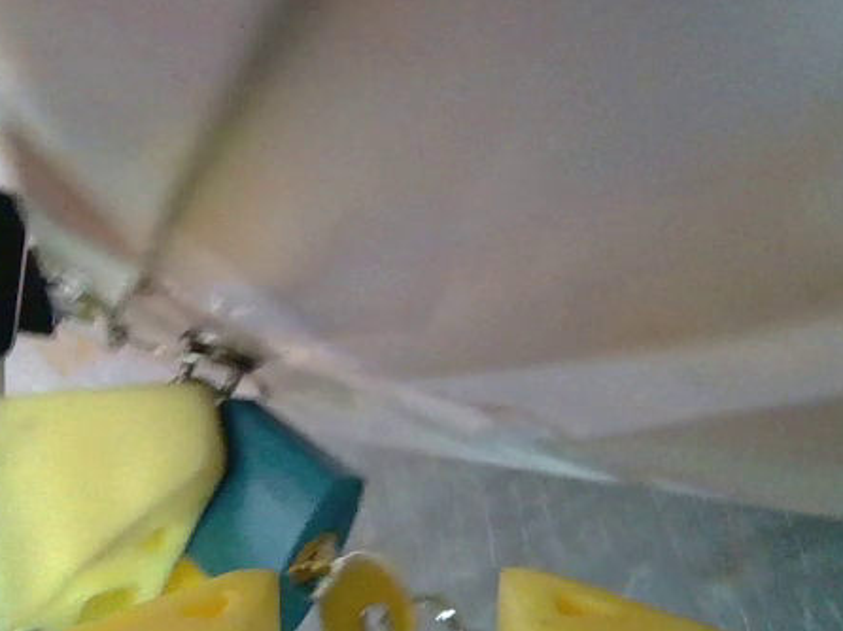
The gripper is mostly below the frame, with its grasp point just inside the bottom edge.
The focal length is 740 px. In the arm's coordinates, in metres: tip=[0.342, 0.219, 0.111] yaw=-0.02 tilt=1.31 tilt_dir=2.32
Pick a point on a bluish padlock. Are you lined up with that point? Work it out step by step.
Bluish padlock: at (271, 511)
Going straight down, the gripper lands at: (390, 602)
Offset right in the picture ≈ -0.005 m
Offset up in the picture ≈ 0.011 m
Picture right, in the arm's axes = (cos(yaw), sin(yaw)) = (cos(-0.02), sin(-0.02)) = (1.000, -0.020)
Picture up, in the arm's axes = (-sin(yaw), cos(yaw)) = (0.020, 1.000)
Move = offset right · picture right + offset up · picture up = -0.005 · (1.000, -0.020) + 0.011 · (0.020, 1.000) = (-0.005, 0.011) m
Target = tip + move = (0.342, 0.219) + (-0.005, 0.011) = (0.337, 0.230) m
Distance to move = √((-0.005)² + 0.011²) = 0.012 m
Lined up (within 0.02 m)? 0.012 < 0.02, so yes
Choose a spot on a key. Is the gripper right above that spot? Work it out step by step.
Key: at (360, 611)
Going straight down, the gripper lands at: (390, 602)
Offset right in the picture ≈ -0.003 m
Offset up in the picture ≈ -0.001 m
Picture right, in the arm's axes = (cos(yaw), sin(yaw)) = (cos(-0.02), sin(-0.02)) = (1.000, -0.020)
Picture up, in the arm's axes = (-sin(yaw), cos(yaw)) = (0.020, 1.000)
Move = offset right · picture right + offset up · picture up = -0.003 · (1.000, -0.020) + (-0.001) · (0.020, 1.000) = (-0.003, -0.001) m
Target = tip + move = (0.342, 0.219) + (-0.003, -0.001) = (0.339, 0.218) m
Distance to move = √((-0.003)² + (-0.001)²) = 0.003 m
Lined up (within 0.02 m)? 0.003 < 0.02, so yes
